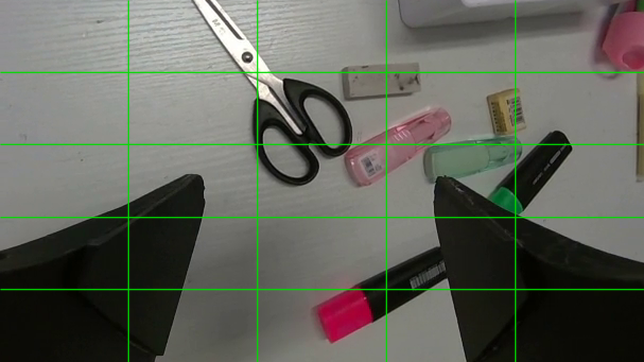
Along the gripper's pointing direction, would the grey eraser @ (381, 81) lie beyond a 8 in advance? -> No.
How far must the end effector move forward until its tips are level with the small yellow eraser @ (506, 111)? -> It's 5.4 in.
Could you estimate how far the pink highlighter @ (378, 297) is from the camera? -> Roughly 11.2 in.
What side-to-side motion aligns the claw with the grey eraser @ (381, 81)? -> Something like 1.5 in to the right.
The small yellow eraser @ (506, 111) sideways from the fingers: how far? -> Roughly 5.4 in to the right.
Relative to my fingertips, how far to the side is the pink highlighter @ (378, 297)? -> Approximately 1.5 in to the right.
